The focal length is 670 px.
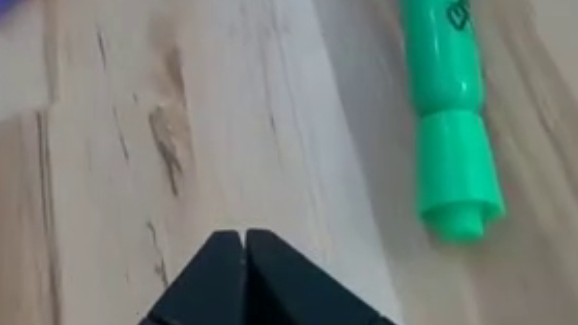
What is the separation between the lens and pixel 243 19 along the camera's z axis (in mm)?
210

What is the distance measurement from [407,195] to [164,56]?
0.292 feet

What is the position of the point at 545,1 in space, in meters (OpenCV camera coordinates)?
(0.066, -0.043, 0.187)

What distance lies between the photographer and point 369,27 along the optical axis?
197mm

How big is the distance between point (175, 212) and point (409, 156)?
65mm

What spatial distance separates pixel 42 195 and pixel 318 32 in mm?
98

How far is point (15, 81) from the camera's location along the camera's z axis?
22.4 cm

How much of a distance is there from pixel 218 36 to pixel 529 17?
8.8 cm

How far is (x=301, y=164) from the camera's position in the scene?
18.4cm

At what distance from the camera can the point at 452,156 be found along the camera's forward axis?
160mm

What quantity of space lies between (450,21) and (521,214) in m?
0.050

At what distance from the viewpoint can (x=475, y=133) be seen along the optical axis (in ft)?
0.534

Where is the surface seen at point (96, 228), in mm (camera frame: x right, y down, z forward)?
(-57, 19, 191)

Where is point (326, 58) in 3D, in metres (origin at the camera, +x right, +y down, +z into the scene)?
(0.010, -0.030, 0.196)

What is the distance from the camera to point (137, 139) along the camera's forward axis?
0.200 metres

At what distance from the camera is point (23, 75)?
22.4 centimetres

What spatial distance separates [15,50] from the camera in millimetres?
230

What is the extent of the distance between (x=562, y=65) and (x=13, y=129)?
16.5cm
